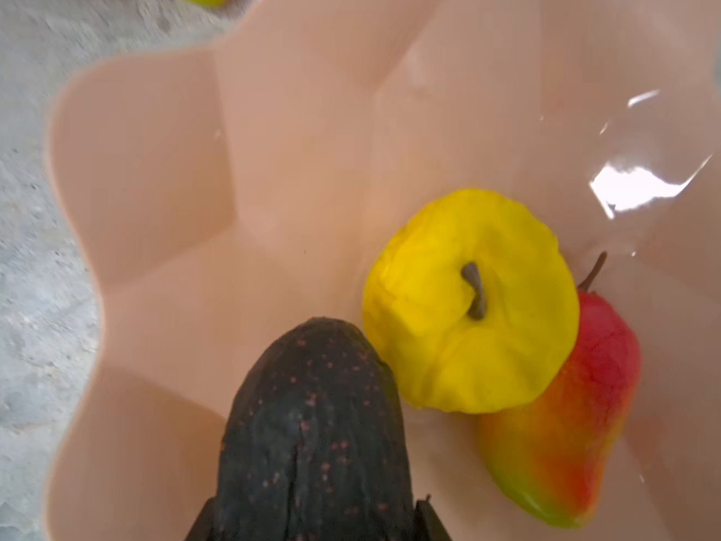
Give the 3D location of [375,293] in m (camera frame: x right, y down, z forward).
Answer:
(0.005, 0.008, 0.131)

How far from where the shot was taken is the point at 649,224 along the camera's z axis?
0.178 metres

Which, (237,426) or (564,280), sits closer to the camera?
(237,426)

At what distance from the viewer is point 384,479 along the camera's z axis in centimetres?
7.4

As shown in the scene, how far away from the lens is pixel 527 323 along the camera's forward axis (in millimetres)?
127

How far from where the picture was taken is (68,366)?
148 mm

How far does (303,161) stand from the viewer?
146 mm

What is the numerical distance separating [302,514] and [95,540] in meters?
0.100

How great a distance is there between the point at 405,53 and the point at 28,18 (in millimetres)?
152

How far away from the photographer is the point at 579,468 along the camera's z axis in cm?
13.5

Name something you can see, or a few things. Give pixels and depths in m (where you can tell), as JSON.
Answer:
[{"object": "dark avocado", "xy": [312, 444], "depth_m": 0.073}, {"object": "fruit bowl", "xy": [169, 188]}, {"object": "yellow apple", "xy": [470, 301], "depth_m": 0.127}, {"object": "mango", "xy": [568, 433], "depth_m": 0.135}]

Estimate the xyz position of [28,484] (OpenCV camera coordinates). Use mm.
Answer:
(-143, 86, 145)

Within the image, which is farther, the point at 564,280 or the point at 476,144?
the point at 476,144

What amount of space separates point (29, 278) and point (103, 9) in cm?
10.8

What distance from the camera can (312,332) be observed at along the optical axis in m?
0.091

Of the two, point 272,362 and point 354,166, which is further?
point 354,166

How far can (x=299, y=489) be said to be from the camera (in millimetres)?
70

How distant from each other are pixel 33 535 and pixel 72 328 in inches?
3.43
